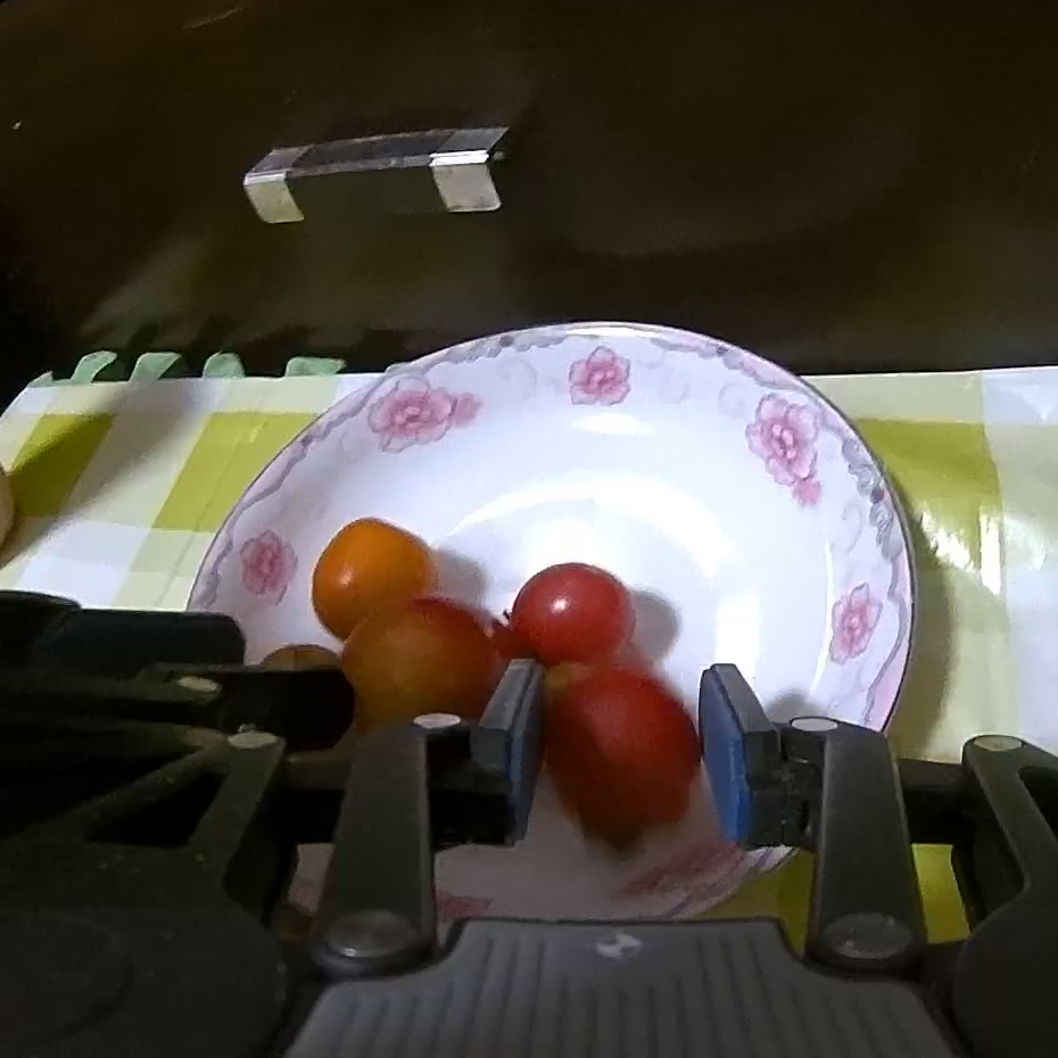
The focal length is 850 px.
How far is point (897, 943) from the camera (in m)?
0.057
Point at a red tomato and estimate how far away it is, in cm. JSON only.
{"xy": [575, 612], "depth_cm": 19.4}
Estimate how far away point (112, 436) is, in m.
0.316
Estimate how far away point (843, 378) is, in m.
0.266
